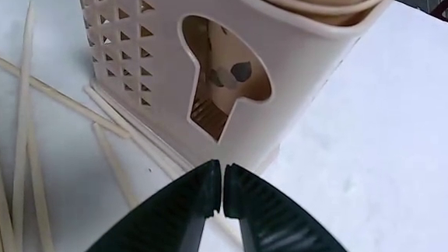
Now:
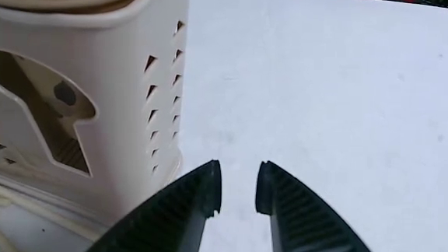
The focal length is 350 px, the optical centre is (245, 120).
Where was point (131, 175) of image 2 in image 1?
[252, 155]
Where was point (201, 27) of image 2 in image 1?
hidden
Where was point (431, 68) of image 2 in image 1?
out of view
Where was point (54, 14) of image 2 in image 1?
[295, 14]
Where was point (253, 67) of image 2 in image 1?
[364, 80]
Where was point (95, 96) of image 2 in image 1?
[277, 87]
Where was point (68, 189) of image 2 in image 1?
[183, 143]
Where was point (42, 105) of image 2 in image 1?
[209, 72]
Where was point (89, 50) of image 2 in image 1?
[302, 51]
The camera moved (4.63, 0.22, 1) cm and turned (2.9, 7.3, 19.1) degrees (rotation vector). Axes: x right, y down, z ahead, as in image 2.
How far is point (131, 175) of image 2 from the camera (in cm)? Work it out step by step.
Match in image 1: (252, 155)
Lens distortion: small
Corrected for the turn = (252, 155) rotated by (-2.9, -7.3, -19.1) degrees = (222, 176)
Disparity in x = 222 - 131 = 91 px
Pixels from centre = 222 - 245 = -23 px
Depth = (focal length * move right - pixels from centre * move ahead) / disparity = (350 * 4.63 - (-23) * 1) / 91 = (1620.5 - (-23)) / 91 = 1643.5 / 91 = 18.1 cm
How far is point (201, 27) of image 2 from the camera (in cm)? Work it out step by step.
Match in image 1: hidden, so can't triangulate
Depth by eye ≈ 36.8 cm
